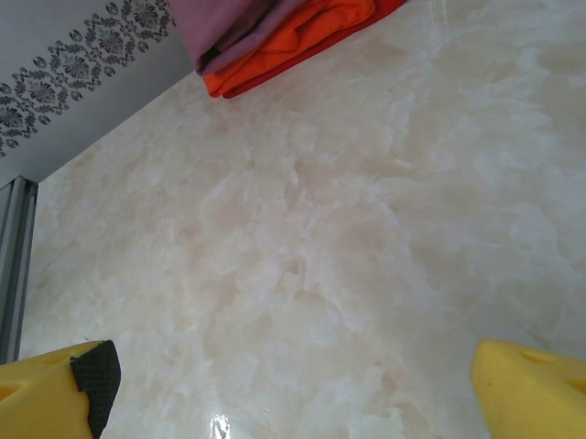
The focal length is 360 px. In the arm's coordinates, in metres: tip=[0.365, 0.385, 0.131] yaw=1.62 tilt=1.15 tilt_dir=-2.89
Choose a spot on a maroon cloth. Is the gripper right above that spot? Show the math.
Maroon cloth: at (221, 31)
Where the gripper would land: (389, 423)
Gap right in the image ≈ -0.088 m
Gap up in the image ≈ 0.324 m
Image right, in the arm's axes = (cos(yaw), sin(yaw)) = (cos(1.62), sin(1.62)) = (-0.049, 0.999)
Image up, in the arm's axes = (-sin(yaw), cos(yaw)) = (-0.999, -0.049)
Move = gap right × image right + gap up × image up = -0.088 × (-0.049, 0.999) + 0.324 × (-0.999, -0.049) = (-0.319, -0.104) m
Target = tip + move = (0.365, 0.385) + (-0.319, -0.104) = (0.046, 0.281) m
Distance to move = √((-0.319)² + (-0.104)²) = 0.336 m
Lined up (within 0.02 m)? 0.336 ≥ 0.02, so no
